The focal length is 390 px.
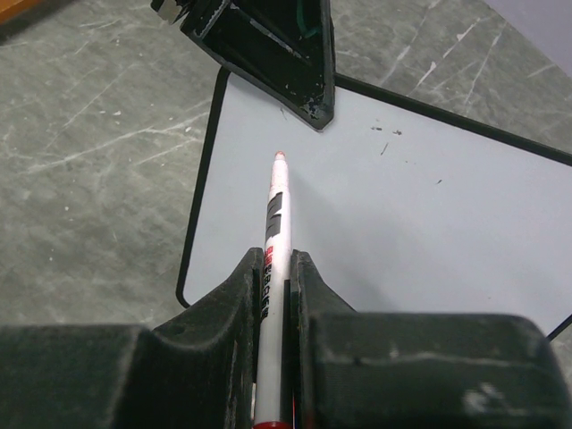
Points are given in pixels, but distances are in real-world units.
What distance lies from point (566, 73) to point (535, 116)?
0.110 m

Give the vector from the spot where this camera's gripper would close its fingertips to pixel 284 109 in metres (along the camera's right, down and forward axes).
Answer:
(0.001, -0.077, 0.070)

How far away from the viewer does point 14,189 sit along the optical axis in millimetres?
333

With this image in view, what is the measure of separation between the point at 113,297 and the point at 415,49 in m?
0.444

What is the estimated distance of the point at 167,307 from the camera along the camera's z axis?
0.331 meters

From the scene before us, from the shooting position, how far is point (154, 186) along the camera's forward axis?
1.181ft

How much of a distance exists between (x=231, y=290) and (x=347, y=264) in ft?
0.616

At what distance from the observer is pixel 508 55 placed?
0.522m

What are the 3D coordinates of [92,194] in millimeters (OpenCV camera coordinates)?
(-171, -18, 346)

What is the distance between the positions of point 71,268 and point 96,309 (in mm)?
40

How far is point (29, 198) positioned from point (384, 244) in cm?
29.7

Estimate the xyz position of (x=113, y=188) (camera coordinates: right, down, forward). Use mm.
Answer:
(-155, -24, 351)

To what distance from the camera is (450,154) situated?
22.7 centimetres

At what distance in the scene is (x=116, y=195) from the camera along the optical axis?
1.149ft

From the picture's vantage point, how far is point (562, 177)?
230mm

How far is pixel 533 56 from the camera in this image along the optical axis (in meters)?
0.533

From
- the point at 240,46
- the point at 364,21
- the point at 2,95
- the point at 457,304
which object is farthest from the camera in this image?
the point at 364,21

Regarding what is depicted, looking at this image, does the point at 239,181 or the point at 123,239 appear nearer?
the point at 239,181

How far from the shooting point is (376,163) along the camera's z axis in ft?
0.767

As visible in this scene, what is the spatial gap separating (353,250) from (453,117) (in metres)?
0.110

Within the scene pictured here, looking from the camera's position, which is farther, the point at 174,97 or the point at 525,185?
the point at 174,97

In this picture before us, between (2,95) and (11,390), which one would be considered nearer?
(11,390)

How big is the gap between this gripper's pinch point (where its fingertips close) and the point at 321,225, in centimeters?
11.7

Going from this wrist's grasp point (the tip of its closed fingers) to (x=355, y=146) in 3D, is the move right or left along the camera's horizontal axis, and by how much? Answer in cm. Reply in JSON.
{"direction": "right", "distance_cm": 4.3}

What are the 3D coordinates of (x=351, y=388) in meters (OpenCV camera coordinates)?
(0.005, 0.014, 0.031)

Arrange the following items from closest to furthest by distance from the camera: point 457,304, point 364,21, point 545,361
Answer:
point 545,361 < point 457,304 < point 364,21

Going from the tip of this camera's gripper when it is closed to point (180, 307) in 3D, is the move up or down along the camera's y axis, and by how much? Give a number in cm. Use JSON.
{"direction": "down", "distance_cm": 6.1}
